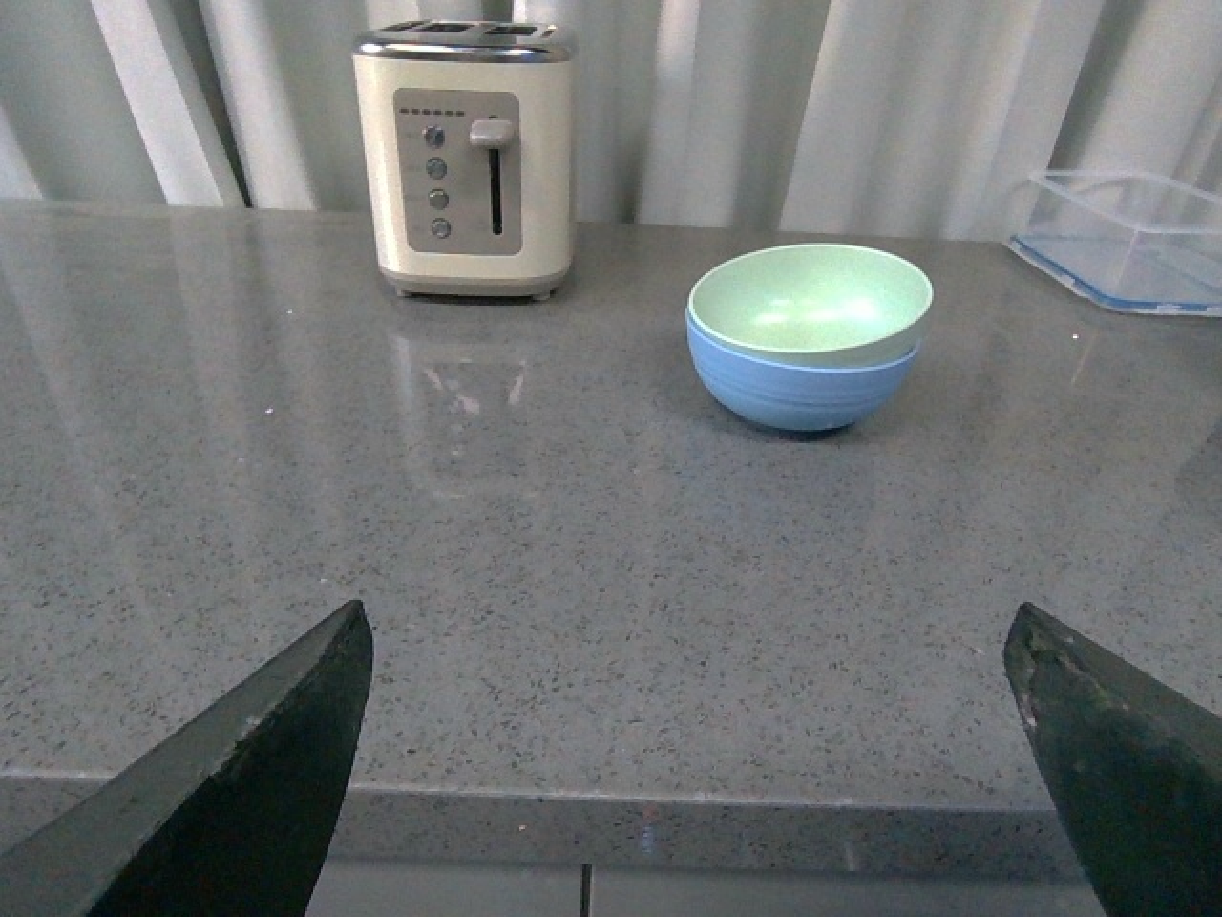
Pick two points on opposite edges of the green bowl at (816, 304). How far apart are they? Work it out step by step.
Real size ≈ 13.1 cm
Edges: (690, 298), (927, 310)
Size in pixels = √((927 - 690)² + (310 - 298)²) = 237 px
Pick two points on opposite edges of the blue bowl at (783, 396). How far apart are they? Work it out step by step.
Real size ≈ 10.9 cm
Edges: (695, 365), (892, 394)
Size in pixels = √((892 - 695)² + (394 - 365)²) = 199 px
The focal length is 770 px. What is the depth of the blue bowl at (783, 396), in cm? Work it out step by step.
Depth = focal length × real size / size in pixels = 770 × 10.9 / 199 = 42.2 cm
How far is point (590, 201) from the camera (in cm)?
80.2
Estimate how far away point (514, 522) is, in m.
0.361
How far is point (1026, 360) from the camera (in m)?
0.551
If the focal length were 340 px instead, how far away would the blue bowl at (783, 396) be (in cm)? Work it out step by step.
Depth = focal length × real size / size in pixels = 340 × 10.9 / 199 = 18.6 cm
